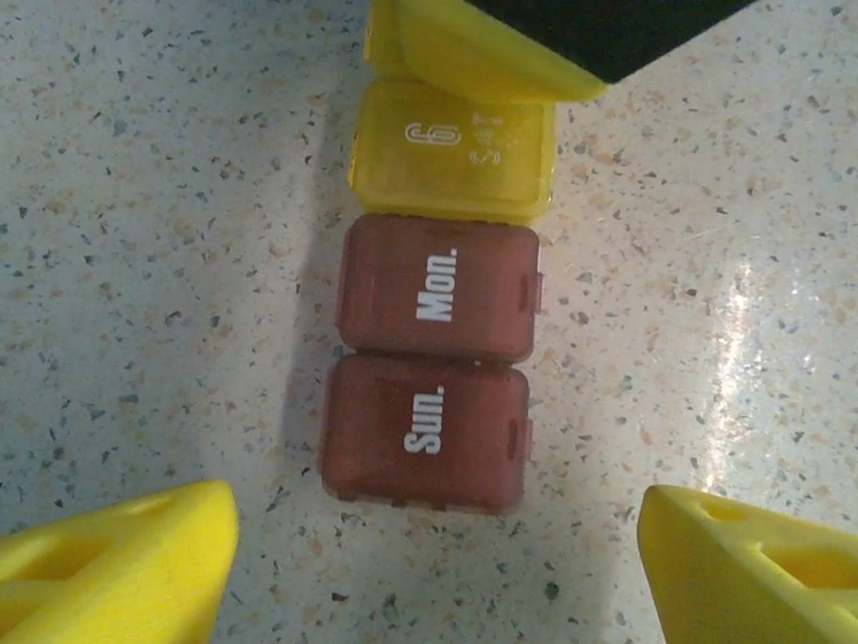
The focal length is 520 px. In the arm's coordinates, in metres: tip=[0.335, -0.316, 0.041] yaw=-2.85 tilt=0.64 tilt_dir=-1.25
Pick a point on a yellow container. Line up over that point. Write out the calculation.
Yellow container: pixel (453, 148)
Spot straight below the gripper: (436, 507)
Gap right in the image ≈ 0.003 m
Gap up in the image ≈ 0.071 m
Image right, in the arm's axes = (cos(yaw), sin(yaw)) = (cos(-2.85), sin(-2.85)) = (-0.958, -0.287)
Image up, in the arm's axes = (-sin(yaw), cos(yaw)) = (0.287, -0.958)
Move = gap right * image right + gap up * image up = 0.003 * (-0.958, -0.287) + 0.071 * (0.287, -0.958) = (0.018, -0.069) m
Goal = tip + move = (0.335, -0.316) + (0.018, -0.069) = (0.353, -0.385) m
Distance to move = sqrt(0.018^2 + (-0.069)^2) = 0.071 m
Already lined up (within 0.02 m)? 0.071 >= 0.02, so no
